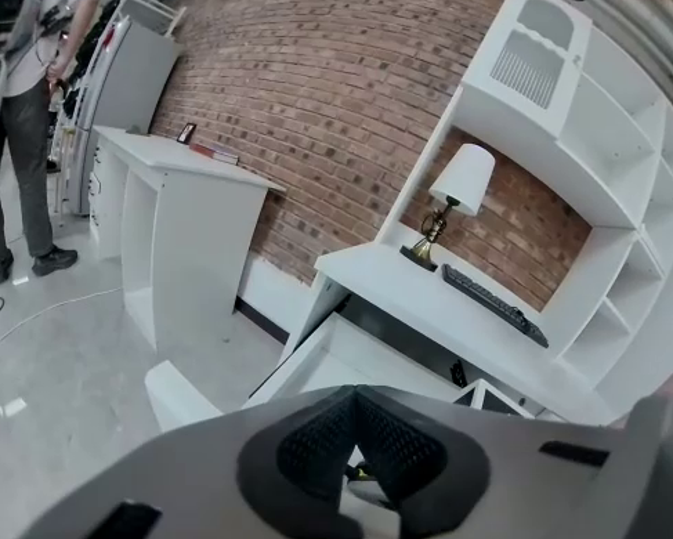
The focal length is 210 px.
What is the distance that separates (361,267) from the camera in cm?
30.0

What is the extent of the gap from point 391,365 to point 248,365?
2.717 ft

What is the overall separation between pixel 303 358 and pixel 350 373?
0.154 metres

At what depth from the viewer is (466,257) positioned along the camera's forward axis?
0.753 meters

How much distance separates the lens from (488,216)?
694 mm

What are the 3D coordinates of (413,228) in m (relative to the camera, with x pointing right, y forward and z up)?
(0.312, 0.810, 0.169)

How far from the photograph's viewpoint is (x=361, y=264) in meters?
0.316

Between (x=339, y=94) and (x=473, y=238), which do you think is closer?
(x=473, y=238)

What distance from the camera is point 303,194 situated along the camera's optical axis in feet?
3.113

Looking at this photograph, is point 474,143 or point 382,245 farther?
point 474,143

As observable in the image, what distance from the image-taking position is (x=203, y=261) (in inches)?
29.79

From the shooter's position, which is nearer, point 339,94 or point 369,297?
point 369,297

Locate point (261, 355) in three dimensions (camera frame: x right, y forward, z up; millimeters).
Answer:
(-391, 1001, -441)

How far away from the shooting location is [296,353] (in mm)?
259

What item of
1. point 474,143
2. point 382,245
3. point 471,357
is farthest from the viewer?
point 474,143

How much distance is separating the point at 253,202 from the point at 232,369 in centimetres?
75.3

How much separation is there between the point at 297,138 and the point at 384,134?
1.317 ft

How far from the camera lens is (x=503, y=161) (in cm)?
62.7

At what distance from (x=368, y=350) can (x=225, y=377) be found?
78.4 centimetres

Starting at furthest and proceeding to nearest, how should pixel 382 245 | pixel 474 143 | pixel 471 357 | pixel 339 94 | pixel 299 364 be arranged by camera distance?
pixel 339 94 > pixel 474 143 > pixel 382 245 > pixel 299 364 > pixel 471 357

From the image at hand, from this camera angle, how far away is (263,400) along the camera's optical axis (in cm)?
18.1

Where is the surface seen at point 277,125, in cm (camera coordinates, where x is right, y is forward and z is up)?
(-30.0, 92.6, 71.7)

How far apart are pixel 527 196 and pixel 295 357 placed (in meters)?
0.967
